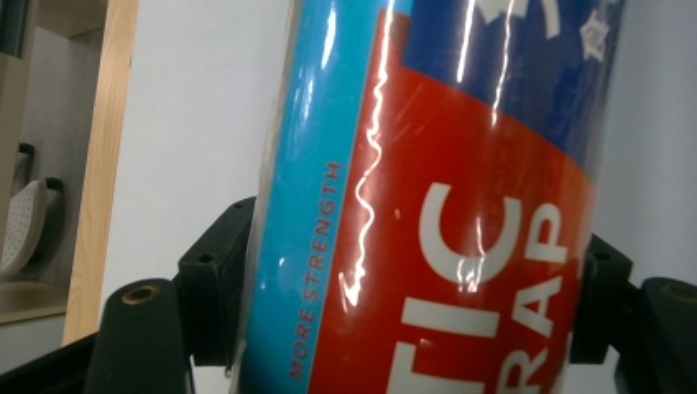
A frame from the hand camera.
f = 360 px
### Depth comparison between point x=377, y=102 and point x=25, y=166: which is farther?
Point x=25, y=166.

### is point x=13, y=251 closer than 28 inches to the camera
No.

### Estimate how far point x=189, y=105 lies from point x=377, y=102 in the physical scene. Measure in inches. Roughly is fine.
Approximately 11 inches.

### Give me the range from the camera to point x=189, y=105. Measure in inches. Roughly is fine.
Approximately 12 inches.

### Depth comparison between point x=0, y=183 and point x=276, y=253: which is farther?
Point x=0, y=183.

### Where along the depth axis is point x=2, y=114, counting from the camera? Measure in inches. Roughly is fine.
Approximately 40 inches.

